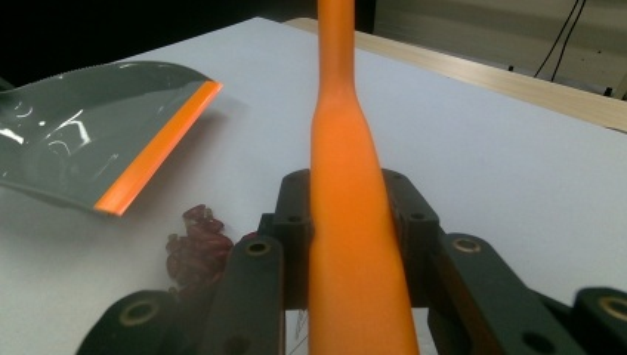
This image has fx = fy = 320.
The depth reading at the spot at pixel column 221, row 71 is 42 centimetres.
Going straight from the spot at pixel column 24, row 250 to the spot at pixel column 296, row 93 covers 26 centimetres.
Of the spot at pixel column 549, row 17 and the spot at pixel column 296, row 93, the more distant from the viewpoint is the spot at pixel column 549, row 17.
